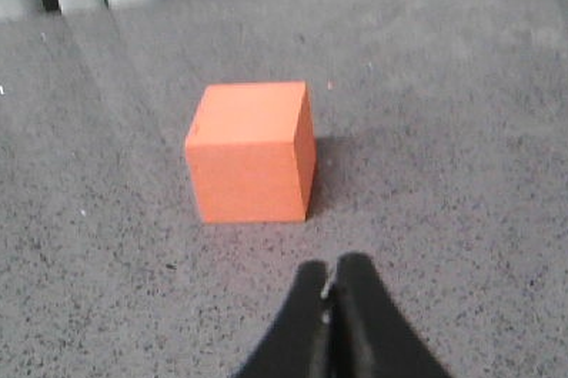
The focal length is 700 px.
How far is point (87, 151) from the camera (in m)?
0.48
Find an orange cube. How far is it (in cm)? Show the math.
Position in the image: (249, 143)
Edges: (247, 84), (252, 221)
Span in pixels = √((252 - 247)² + (221 - 84)²) = 137 px
Physical span ≈ 8.0 cm
Depth = focal length × physical span / span in pixels = 700 × 8.0 / 137 = 40.9 cm
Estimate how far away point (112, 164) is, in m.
0.47
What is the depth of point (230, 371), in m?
0.33
